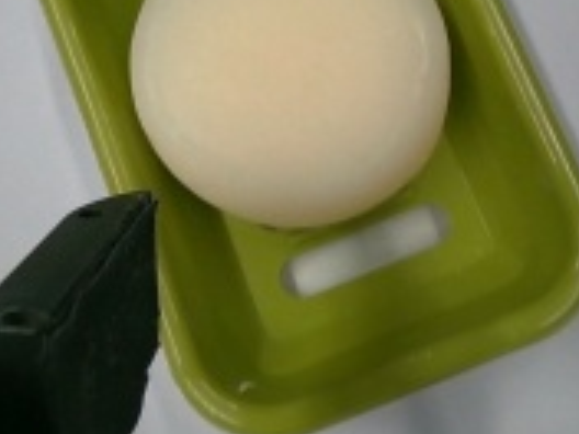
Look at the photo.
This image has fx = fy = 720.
Q1. Depth check: is the point at (402, 294) in front of the point at (389, 70) from the camera's point of view? Answer in JSON.
A1. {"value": false}

Q2. What's the distance to the point at (327, 343) from the camera position, in millimetres? Answer in JSON.
A2. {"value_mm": 167}

Q3. Work out how far the point at (501, 208) is from the camera's viewpoint. Use millimetres. Answer in JSON.
A3. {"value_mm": 168}

Q4. I'd like the distance from the camera to the point at (116, 172). Use millimetres. Answer in JSON.
A4. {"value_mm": 154}

Q5. Tell me the distance between the point at (472, 67) and the point at (389, 70). Use millimetres. Answer in JSON.
A5. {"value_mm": 33}

Q6. Tell me the distance from the viewpoint to the point at (472, 67). Use millimetres. Answer in JSON.
A6. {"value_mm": 162}

Q7. Can you estimate how far the point at (116, 172) is from the point at (445, 146), in millimetres? Answer in JSON.
A7. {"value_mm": 78}

Q8. What's the depth of the point at (445, 146) in this frame, in millimetres? Answer in JSON.
A8. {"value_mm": 174}

